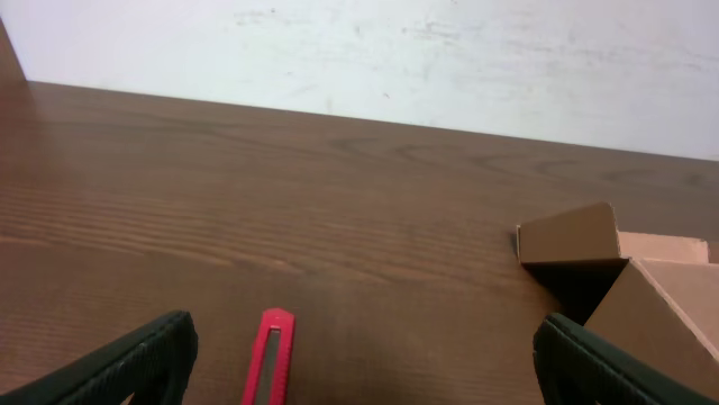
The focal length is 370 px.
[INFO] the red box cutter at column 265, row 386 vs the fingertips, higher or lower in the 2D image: lower
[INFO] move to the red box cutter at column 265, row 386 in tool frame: 6.0 cm left; 13.1 cm down; 8.3 cm forward
